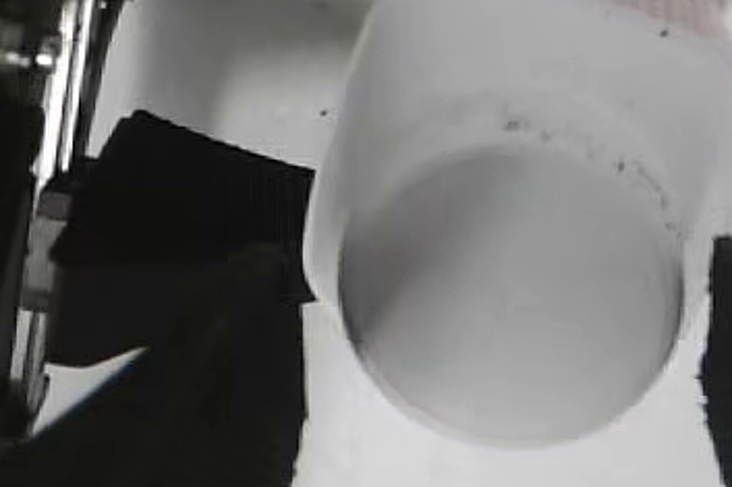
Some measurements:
<question>how far away is the cap from the camera in this shot
Use millimeters. Just the number.</question>
<answer>109</answer>
<question>Wider than 78 millimeters? I mean the cap.</question>
<answer>No</answer>
